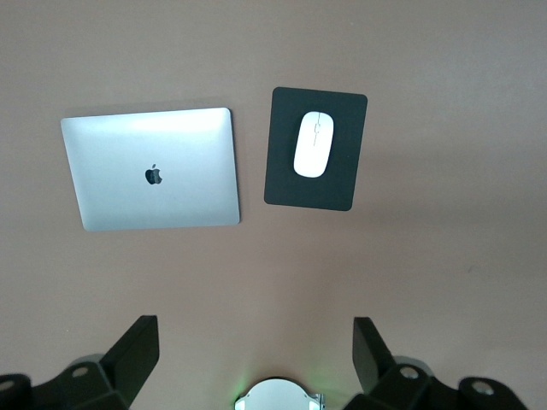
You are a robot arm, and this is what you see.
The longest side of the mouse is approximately 114 mm.
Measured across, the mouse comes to 58 mm.
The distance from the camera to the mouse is 567 mm.
